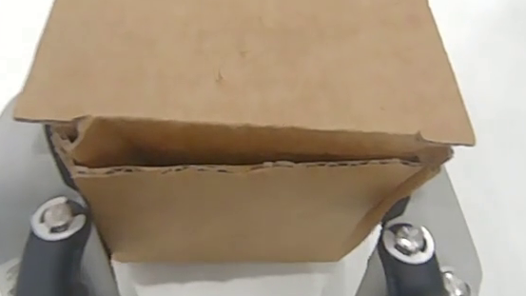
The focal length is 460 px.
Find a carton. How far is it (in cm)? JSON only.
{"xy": [241, 43], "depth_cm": 8.9}
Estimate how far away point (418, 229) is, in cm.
9.1
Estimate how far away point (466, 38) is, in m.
0.21
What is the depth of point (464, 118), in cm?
8.4
